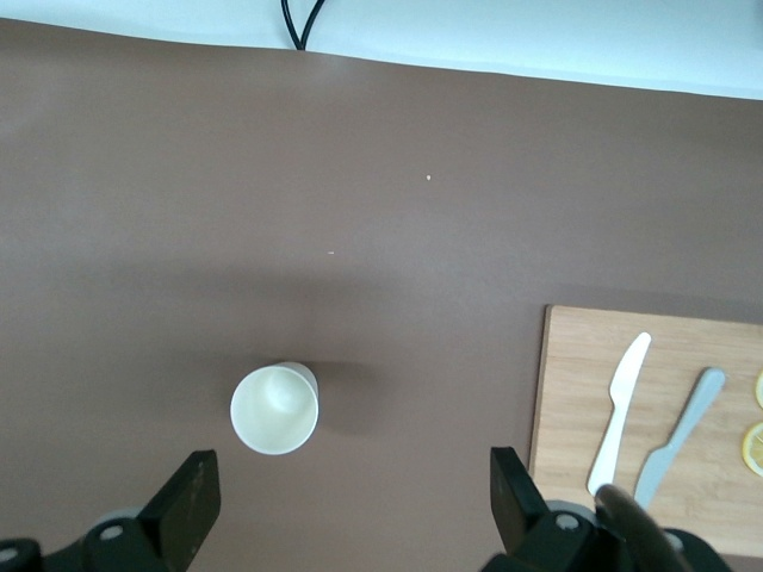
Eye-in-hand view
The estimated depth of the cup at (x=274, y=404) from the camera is 477 mm.
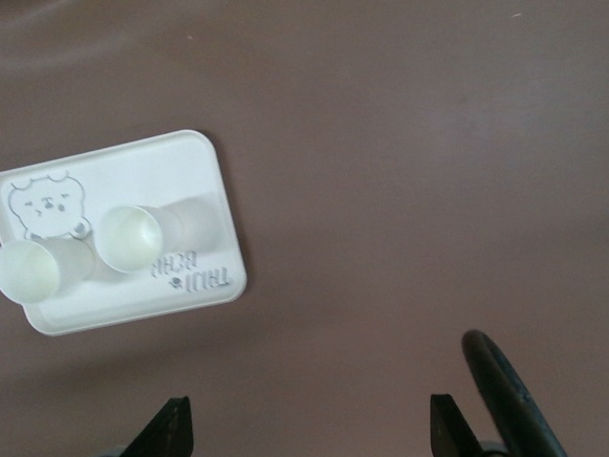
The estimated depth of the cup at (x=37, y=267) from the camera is 457 mm.
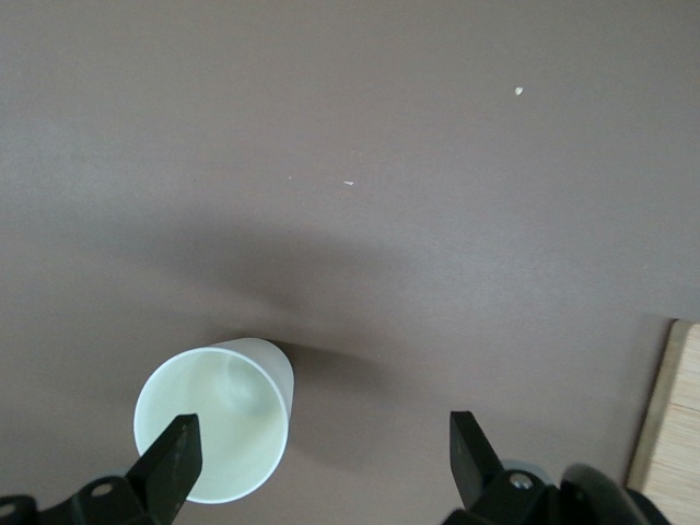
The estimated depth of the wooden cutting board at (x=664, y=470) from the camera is 260 mm.
